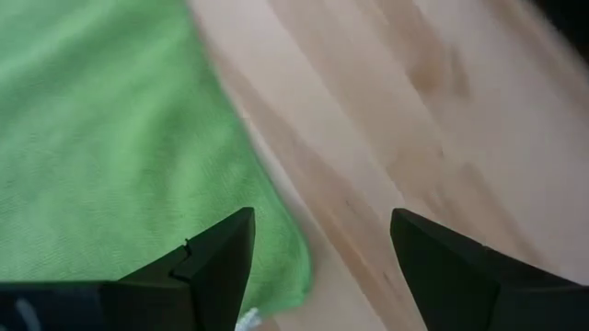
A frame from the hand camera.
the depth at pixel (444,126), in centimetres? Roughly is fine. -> I'd say 17 centimetres.
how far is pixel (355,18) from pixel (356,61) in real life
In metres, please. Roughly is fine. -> 0.03 metres
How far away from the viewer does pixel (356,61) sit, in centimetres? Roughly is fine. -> I'd estimate 17 centimetres.
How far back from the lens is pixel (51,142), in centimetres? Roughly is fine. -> Around 15 centimetres.
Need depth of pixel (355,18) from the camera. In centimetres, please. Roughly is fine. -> The depth is 17 centimetres.
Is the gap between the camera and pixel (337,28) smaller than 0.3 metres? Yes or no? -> yes
